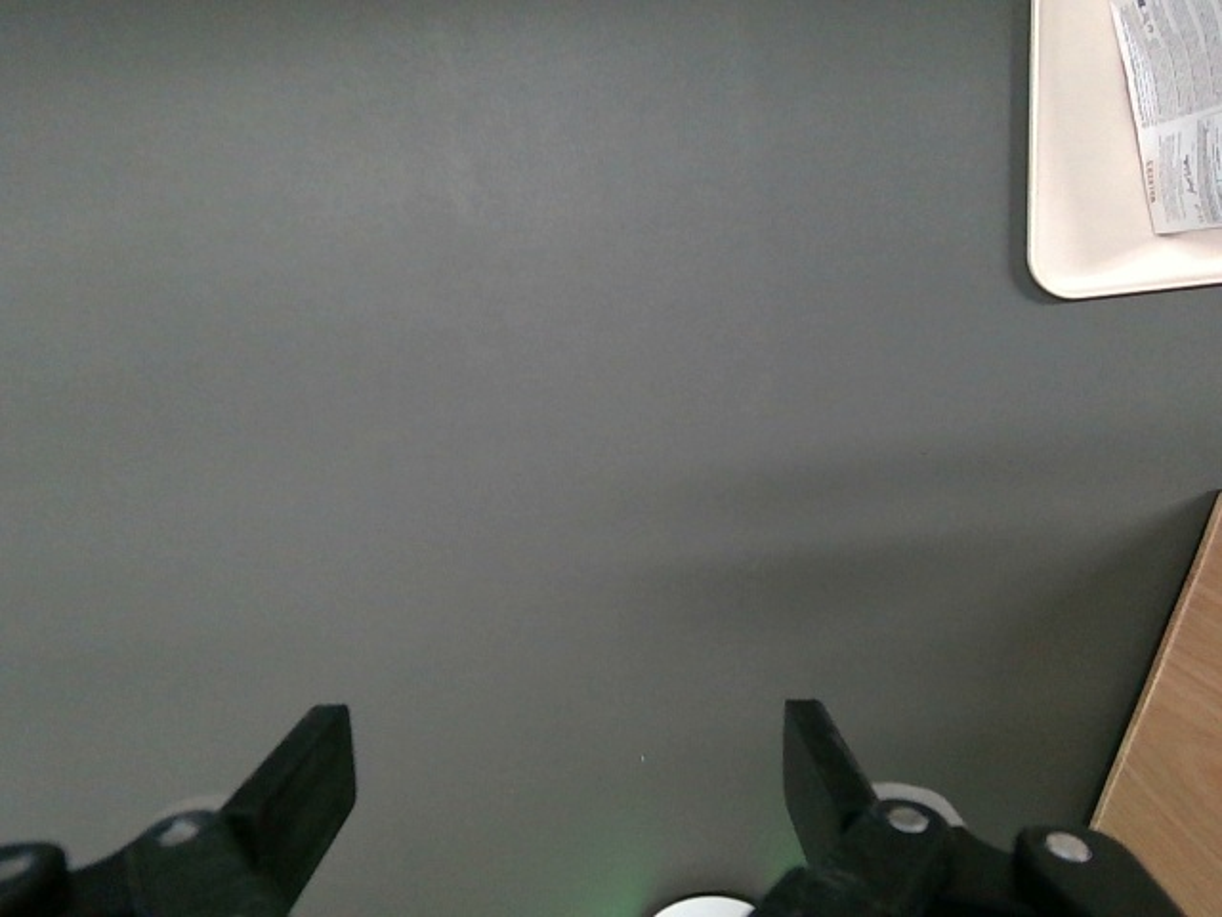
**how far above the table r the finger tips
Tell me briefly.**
The fingertips are 41.7 centimetres off the table.

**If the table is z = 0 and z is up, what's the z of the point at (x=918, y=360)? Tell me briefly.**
Relative to the table, the height of the point at (x=918, y=360) is 0.0 centimetres.

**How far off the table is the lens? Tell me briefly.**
The lens's height over the table is 56.2 centimetres.

